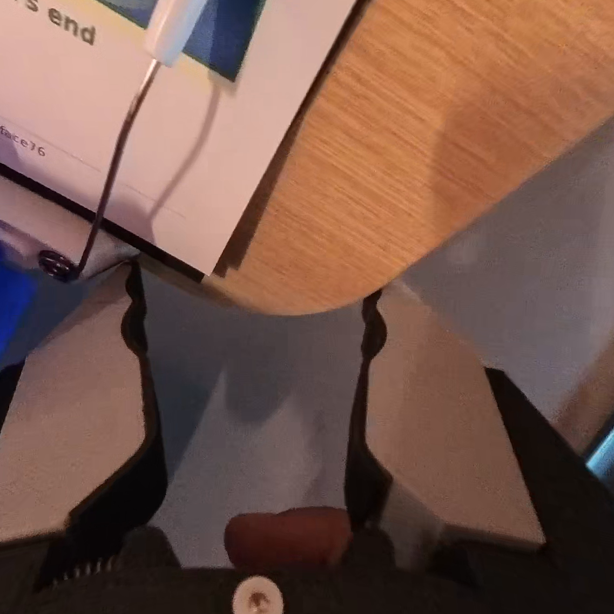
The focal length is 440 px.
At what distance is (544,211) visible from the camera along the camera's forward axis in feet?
0.725

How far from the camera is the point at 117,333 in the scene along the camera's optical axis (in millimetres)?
94

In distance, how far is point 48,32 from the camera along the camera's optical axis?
7.2cm

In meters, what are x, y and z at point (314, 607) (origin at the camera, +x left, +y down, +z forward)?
(0.000, 0.034, 0.050)

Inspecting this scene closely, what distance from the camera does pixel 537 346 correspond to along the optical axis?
0.220 meters

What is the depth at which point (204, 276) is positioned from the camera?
0.119 metres

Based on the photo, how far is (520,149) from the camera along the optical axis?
0.079m

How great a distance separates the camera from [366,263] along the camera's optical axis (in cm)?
10.6

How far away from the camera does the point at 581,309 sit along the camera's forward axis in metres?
0.227

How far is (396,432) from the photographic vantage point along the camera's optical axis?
78mm

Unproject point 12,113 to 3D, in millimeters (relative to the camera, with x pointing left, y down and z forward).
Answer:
(63, -41, 85)
